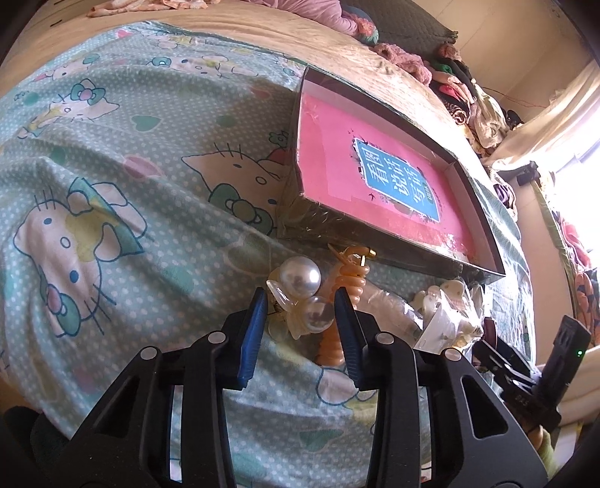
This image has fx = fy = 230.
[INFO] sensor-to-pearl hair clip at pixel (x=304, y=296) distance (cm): 11
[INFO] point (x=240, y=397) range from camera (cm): 9
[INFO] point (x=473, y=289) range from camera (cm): 19
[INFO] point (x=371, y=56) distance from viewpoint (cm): 79
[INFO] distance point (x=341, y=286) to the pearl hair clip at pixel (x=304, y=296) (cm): 2
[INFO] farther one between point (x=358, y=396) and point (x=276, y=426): point (x=358, y=396)
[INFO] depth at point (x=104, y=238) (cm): 9
